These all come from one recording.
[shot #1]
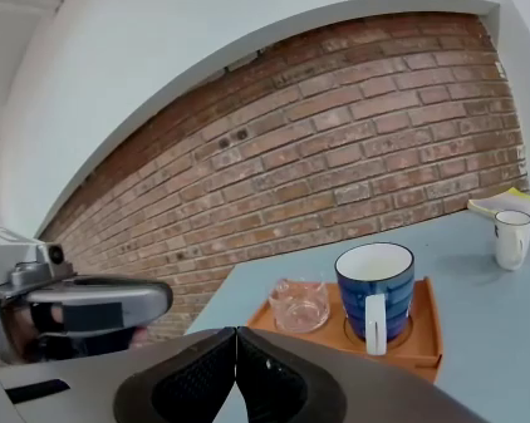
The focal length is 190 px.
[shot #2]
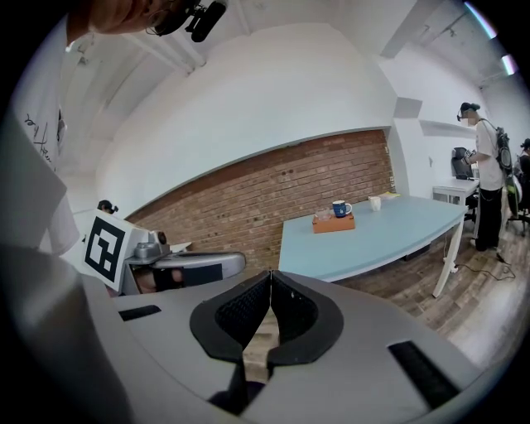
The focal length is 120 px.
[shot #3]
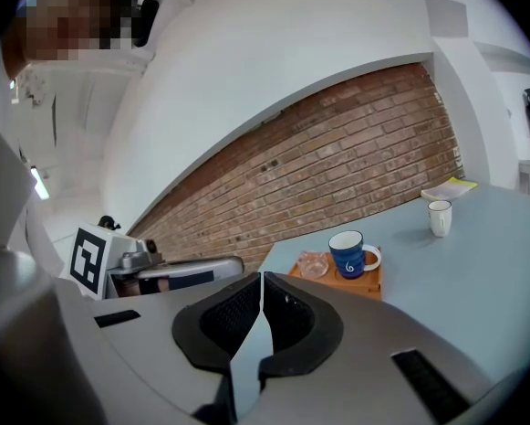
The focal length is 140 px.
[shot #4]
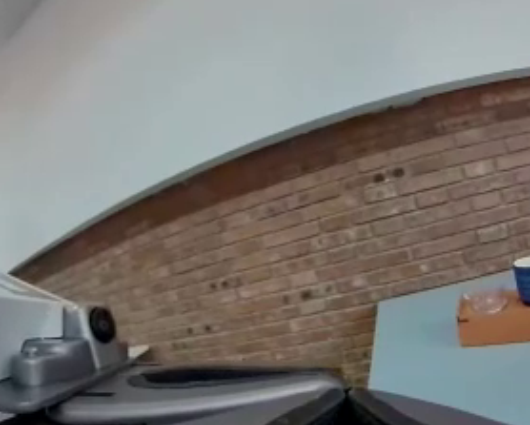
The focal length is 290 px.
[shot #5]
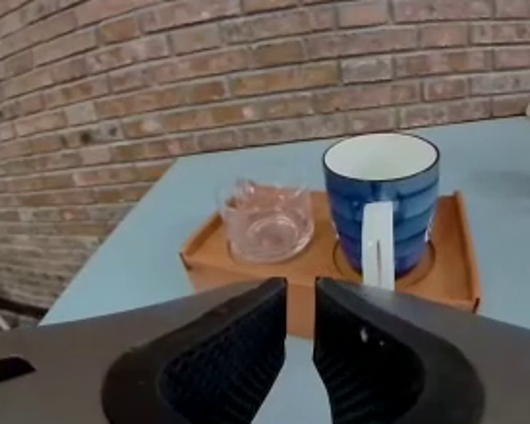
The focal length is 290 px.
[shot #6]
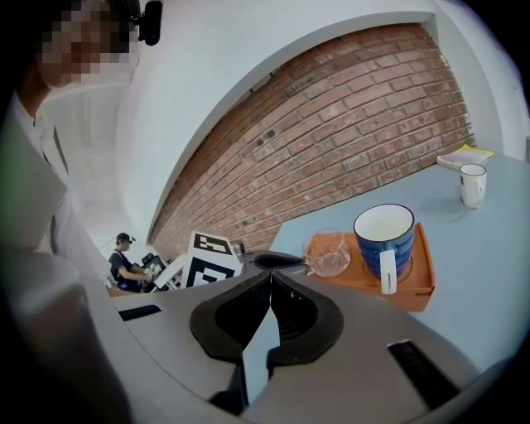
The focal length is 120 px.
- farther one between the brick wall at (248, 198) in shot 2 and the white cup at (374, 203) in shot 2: The brick wall
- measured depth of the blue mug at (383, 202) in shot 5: 157 millimeters
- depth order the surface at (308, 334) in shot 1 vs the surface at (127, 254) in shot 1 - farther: The surface at (127, 254) in shot 1
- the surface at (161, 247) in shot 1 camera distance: 798 millimeters
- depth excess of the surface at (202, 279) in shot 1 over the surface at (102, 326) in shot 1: 703 millimeters
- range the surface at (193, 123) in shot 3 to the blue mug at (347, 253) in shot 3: 949 millimeters
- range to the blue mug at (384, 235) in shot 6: 129 millimeters
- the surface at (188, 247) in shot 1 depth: 762 millimeters
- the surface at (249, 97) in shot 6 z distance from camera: 473 millimeters
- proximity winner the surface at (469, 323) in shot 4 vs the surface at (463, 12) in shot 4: The surface at (469, 323) in shot 4
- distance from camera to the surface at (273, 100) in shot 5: 599 millimeters
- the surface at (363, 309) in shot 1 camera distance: 154 millimeters
